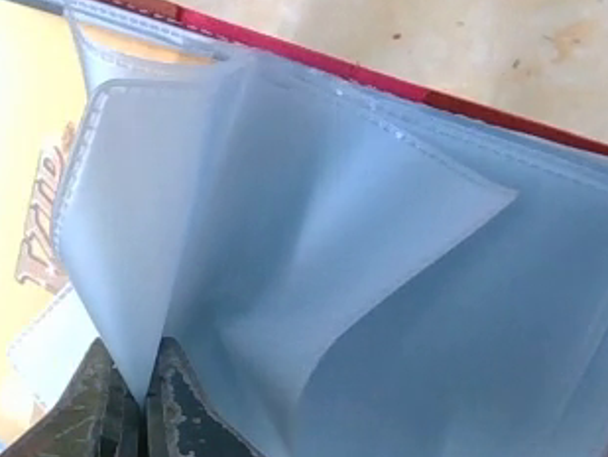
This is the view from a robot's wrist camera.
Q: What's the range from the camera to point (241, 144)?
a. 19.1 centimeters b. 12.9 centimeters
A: b
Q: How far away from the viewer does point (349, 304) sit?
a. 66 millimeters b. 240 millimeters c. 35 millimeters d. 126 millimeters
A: d
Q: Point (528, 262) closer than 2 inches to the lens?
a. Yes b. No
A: b
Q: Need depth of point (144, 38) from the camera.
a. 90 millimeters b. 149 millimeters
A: b
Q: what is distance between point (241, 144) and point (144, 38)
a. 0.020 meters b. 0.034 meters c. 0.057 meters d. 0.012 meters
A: b
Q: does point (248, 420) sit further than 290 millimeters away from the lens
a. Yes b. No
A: b
